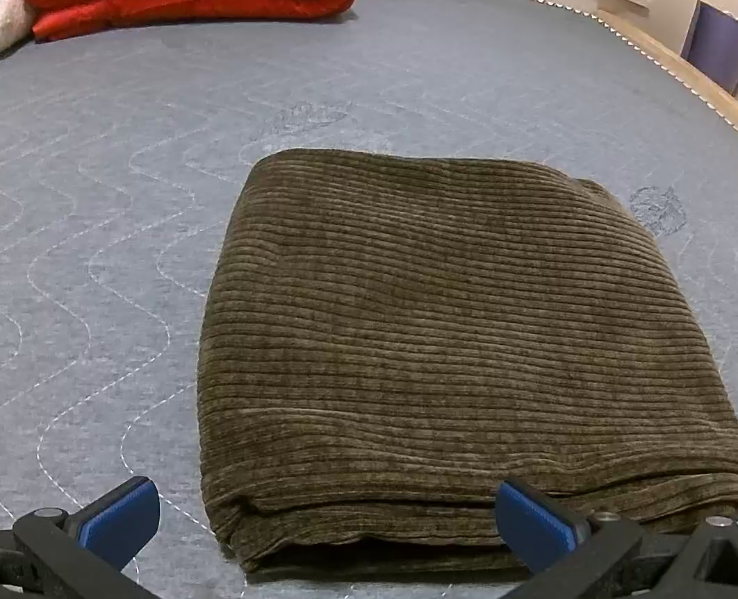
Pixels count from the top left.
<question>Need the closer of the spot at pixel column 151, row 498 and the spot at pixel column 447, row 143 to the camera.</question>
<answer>the spot at pixel column 151, row 498</answer>
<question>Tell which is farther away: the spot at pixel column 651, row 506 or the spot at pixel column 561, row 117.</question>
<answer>the spot at pixel column 561, row 117</answer>
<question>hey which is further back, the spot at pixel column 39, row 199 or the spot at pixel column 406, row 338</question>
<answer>the spot at pixel column 39, row 199</answer>
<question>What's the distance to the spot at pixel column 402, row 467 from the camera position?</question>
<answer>about 0.208 m</answer>
